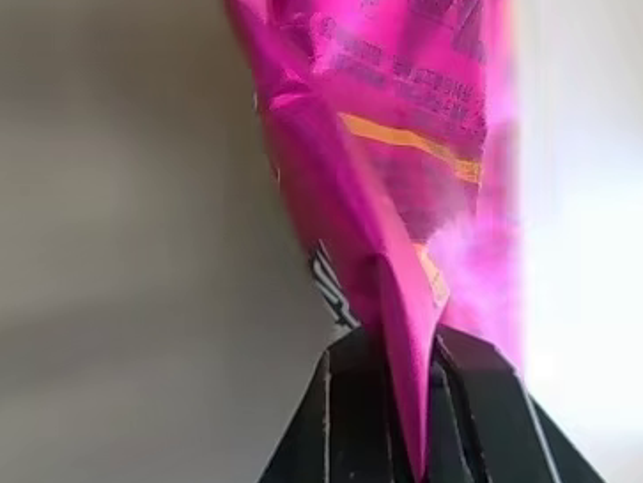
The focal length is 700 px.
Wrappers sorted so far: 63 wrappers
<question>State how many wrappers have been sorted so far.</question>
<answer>So far, 63 wrappers have been sorted.</answer>
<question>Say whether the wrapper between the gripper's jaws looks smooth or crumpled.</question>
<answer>Crumpled and creased</answer>
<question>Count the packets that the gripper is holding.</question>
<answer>One</answer>
<question>In this image, is the spot at x=278, y=473 over 0.04 meters away from the camera? Write 1 for yes and 0 for no.</question>
<answer>1</answer>
<question>how far away is the packet at x=388, y=66 from the camera in this shot
(in m)</question>
<answer>0.124</answer>
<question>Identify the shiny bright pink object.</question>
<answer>It is a plastic packet or wrapper with printing on it.</answer>
<question>So how far away from us is the spot at x=390, y=351 in this picture, in m?</question>
<answer>0.071</answer>
<question>Taking the spot at x=287, y=475 as the closer one, how much farther is the spot at x=98, y=236, in m?</question>
<answer>0.054</answer>
